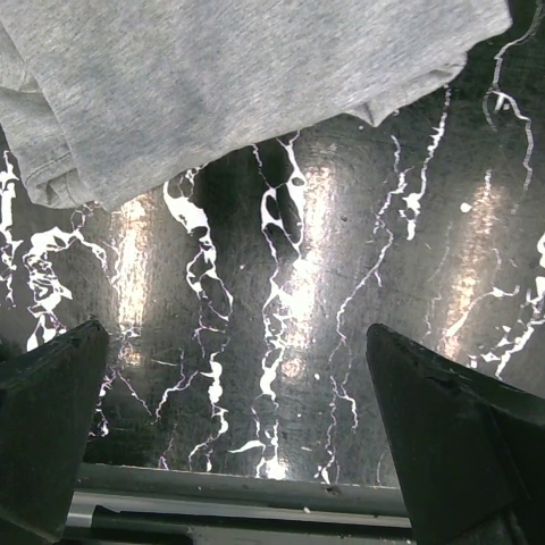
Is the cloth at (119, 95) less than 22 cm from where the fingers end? yes
